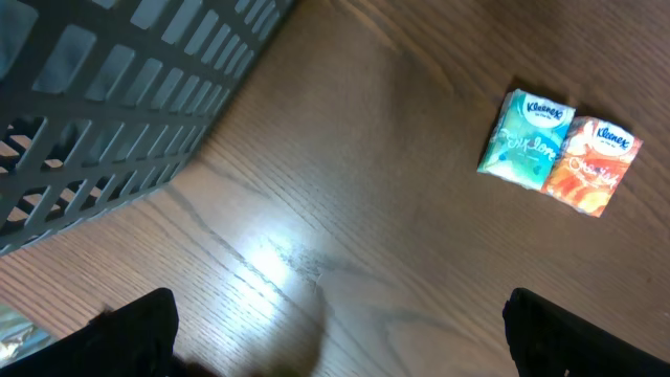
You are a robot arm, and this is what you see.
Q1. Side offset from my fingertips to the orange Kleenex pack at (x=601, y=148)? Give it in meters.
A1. 0.219 m to the right

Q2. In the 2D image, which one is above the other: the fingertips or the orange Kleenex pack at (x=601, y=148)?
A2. the orange Kleenex pack at (x=601, y=148)

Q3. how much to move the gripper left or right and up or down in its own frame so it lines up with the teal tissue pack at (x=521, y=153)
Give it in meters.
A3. 0.155 m to the right, 0.025 m down

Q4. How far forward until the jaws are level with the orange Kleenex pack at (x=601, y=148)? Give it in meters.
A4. 0.195 m

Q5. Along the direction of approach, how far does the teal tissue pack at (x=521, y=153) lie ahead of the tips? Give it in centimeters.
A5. 19.8 cm

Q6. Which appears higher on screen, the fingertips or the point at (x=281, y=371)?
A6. the fingertips

